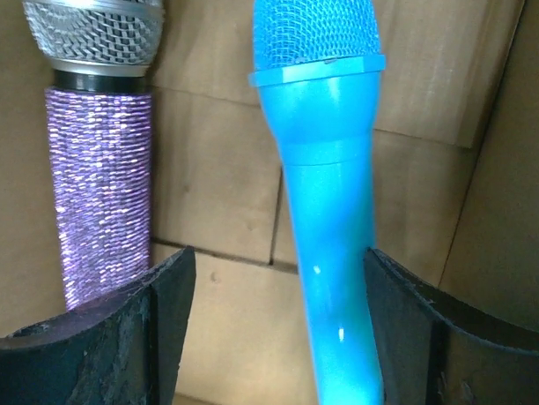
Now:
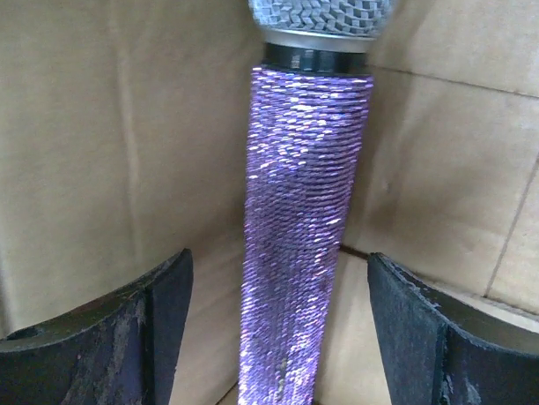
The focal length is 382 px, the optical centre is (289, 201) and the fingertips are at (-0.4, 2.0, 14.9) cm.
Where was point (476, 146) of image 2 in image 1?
[243, 148]
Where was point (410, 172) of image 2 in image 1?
[199, 171]
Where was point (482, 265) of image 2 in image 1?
[263, 239]
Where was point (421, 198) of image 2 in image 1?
[210, 191]
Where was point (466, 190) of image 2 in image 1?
[241, 182]
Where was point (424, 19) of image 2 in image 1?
[191, 52]
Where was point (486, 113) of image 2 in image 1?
[248, 124]
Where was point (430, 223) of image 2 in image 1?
[220, 211]
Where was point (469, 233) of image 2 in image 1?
[250, 215]
